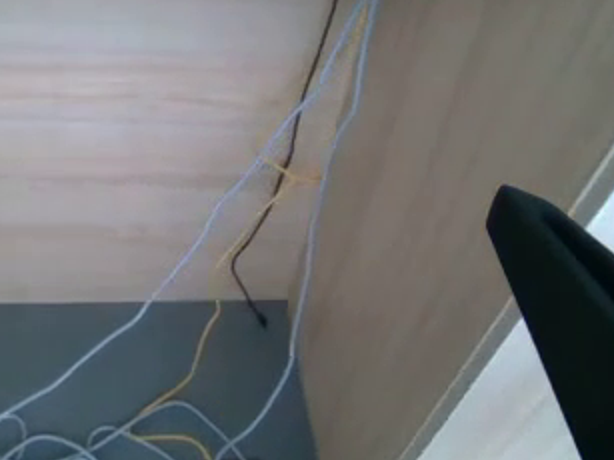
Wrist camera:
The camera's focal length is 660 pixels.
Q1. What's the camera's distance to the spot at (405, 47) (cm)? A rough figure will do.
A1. 82 cm.

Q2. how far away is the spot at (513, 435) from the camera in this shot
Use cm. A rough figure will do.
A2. 77 cm.

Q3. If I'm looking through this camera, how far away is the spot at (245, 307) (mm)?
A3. 1279 mm.

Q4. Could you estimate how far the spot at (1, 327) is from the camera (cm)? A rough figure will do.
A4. 115 cm.

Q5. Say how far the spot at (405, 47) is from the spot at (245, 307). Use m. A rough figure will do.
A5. 0.62 m.

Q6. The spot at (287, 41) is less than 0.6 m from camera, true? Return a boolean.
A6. False

